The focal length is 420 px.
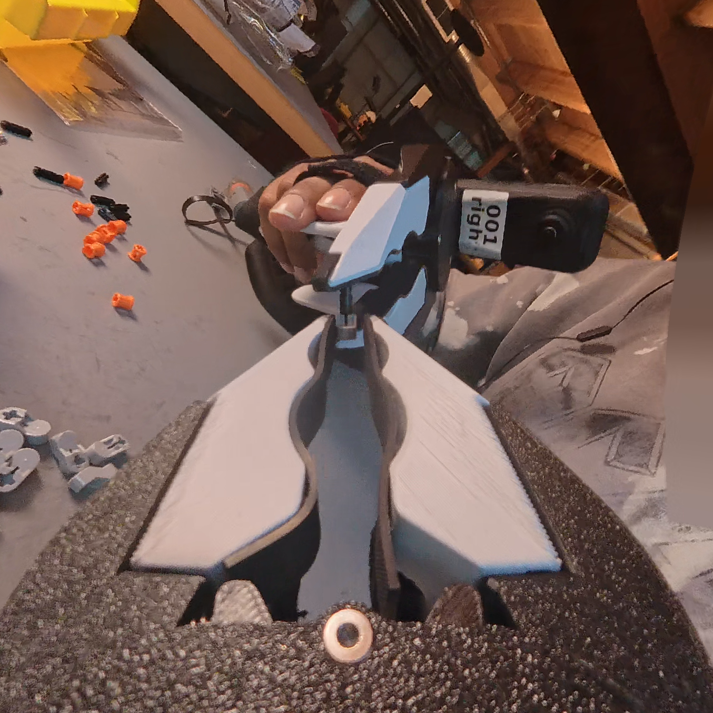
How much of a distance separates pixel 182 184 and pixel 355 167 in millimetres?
236

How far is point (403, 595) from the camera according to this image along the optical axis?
0.652ft

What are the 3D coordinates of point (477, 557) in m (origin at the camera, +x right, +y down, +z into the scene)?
(0.018, 0.031, 0.064)

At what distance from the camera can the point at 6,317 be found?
6.64 inches

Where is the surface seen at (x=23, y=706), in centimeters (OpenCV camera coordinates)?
(-3.9, 4.1, 4.8)

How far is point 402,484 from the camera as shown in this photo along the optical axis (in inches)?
3.01

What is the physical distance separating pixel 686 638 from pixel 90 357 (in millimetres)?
211

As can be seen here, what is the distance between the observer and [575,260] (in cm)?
23.4

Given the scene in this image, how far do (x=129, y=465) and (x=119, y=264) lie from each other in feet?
0.66

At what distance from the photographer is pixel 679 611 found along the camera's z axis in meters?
0.06

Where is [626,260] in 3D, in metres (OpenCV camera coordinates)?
(0.233, -0.082, 0.369)

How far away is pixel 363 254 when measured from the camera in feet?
0.52

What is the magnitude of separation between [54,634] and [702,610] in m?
0.26

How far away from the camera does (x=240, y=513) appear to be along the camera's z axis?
71 millimetres

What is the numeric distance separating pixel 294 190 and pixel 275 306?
0.15m

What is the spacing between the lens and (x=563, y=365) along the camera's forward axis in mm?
328

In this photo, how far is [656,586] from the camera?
6.1cm
